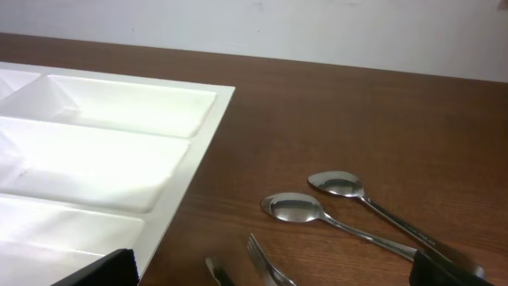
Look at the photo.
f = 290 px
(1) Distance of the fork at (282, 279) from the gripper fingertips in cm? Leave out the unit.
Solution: 16.2
